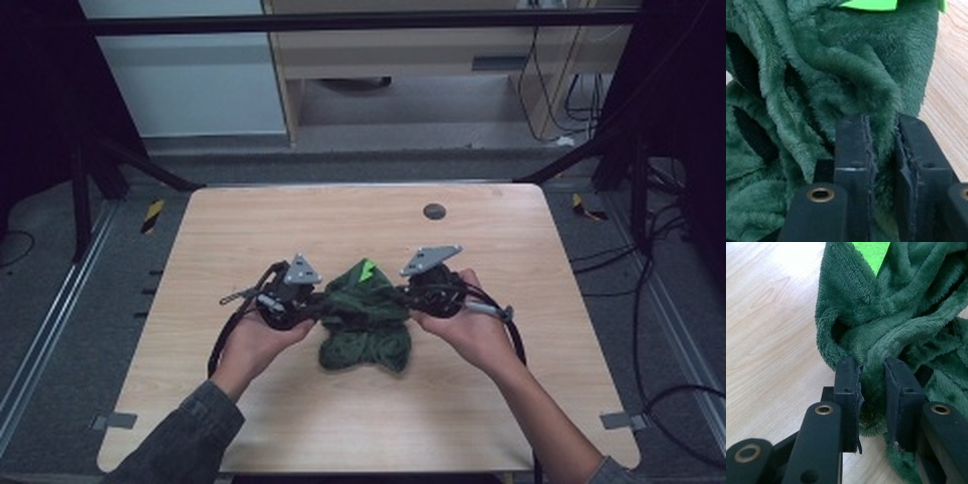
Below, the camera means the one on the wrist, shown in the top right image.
### Compute the depth of the point at x=740, y=36 in camera coordinates. Round it.
14 centimeters.

### Along the viewing direction, how far away is the green plush cloth @ x=809, y=74? Round it.
12 centimeters.

### Verify: the point at x=806, y=19 has smaller depth from the camera than the point at x=967, y=28.
Yes.

### hey which is further back, the point at x=873, y=62 or the point at x=939, y=40
The point at x=939, y=40.

### Find the real distance, not the image one, between the point at x=811, y=213 and the green plush cloth @ x=809, y=74. Round it.
7 centimeters.

### Give me the direct distance from the point at x=873, y=62 to the point at x=822, y=204. Round it.
6 centimeters.

### Estimate the camera's range to the point at x=811, y=213. Round it.
6 centimeters.

